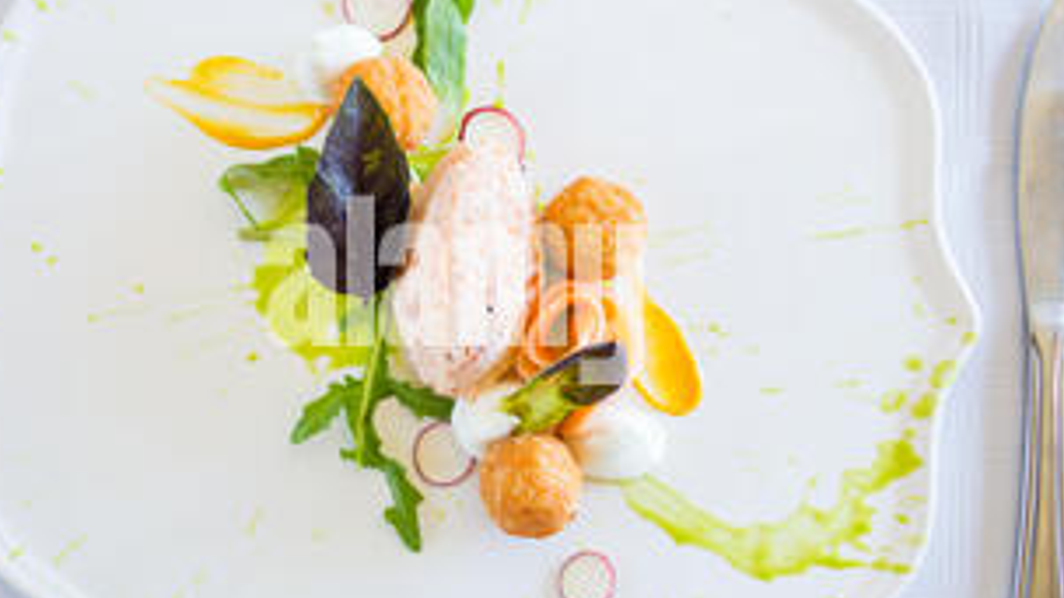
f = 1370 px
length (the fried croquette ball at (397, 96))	3.1 centimetres
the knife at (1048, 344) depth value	44.1 centimetres
